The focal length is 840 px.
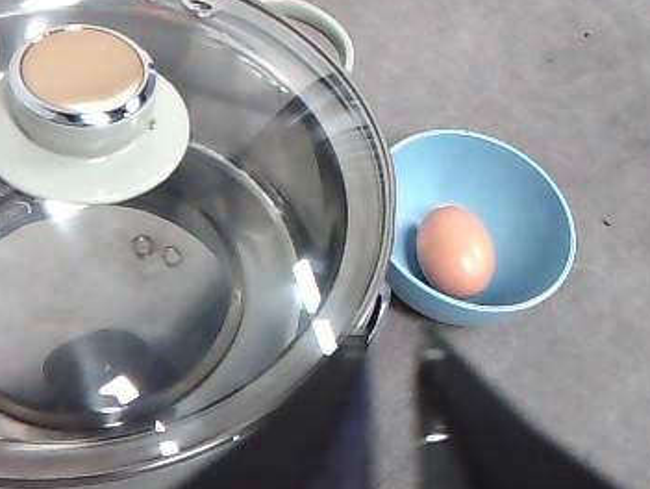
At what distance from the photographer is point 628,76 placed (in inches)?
24.44

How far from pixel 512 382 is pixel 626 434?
2.66 inches

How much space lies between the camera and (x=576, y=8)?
0.658 m

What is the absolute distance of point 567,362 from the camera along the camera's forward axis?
1.563ft

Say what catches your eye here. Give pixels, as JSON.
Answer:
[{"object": "lid", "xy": [86, 212]}]

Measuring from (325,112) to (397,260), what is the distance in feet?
0.285

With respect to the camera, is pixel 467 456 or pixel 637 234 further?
pixel 637 234

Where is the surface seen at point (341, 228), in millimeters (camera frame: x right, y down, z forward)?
(7, -7, 365)

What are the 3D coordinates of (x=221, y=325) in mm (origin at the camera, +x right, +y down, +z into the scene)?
(-49, 38, 413)

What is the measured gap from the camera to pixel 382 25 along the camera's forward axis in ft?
1.998

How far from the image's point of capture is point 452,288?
17.70 inches

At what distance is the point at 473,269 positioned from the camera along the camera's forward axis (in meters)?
0.448

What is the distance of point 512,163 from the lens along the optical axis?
1.572 feet

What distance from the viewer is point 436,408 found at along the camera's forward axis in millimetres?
106

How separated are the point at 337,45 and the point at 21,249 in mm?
184

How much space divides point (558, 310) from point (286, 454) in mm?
427

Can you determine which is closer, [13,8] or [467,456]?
[467,456]

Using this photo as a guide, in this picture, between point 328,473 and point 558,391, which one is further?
point 558,391
